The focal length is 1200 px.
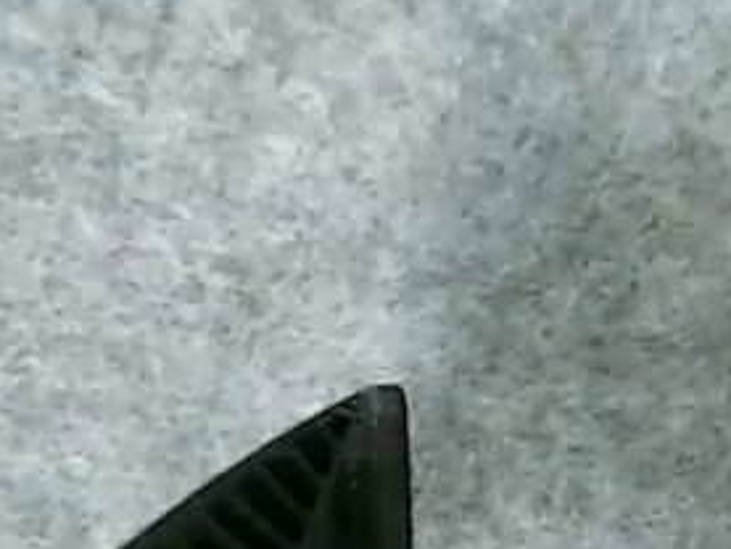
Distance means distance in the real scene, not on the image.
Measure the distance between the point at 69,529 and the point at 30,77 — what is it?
52 millimetres

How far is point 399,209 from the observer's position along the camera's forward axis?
128 millimetres

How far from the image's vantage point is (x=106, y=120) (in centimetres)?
12.7

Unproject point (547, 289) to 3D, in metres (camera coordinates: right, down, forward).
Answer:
(0.020, 0.002, 0.130)

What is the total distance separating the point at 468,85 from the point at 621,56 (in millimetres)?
16

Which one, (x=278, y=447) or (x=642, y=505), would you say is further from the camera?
(x=642, y=505)

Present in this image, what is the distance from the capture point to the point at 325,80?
0.124 meters

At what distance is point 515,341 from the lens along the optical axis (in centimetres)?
13.2

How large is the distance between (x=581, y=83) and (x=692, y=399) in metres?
0.039

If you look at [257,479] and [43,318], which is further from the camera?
[43,318]

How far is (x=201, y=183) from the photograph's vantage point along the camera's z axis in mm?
129

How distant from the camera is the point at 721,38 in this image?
0.394 feet

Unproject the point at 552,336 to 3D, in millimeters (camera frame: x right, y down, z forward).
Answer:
(21, 7, 132)

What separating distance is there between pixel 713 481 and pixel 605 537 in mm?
14

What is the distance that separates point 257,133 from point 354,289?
0.065ft

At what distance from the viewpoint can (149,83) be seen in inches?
4.95

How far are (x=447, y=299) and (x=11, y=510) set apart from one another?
0.184 feet

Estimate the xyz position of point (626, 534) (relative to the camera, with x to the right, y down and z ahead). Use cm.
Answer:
(3.0, 3.0, 13.9)

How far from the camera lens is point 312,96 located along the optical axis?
124 millimetres

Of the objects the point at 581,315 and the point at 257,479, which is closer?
the point at 257,479

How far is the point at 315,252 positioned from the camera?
0.130 metres
